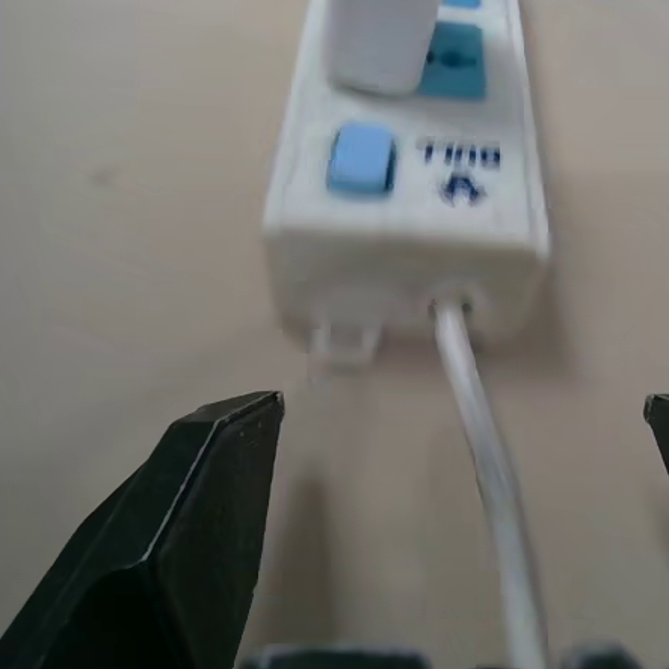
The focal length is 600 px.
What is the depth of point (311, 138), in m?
0.125
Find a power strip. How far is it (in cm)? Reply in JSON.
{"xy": [405, 201], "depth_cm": 11.8}
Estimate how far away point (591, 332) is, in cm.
14.2
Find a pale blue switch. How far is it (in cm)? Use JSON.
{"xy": [361, 156], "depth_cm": 12.0}
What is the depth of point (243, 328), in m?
0.141
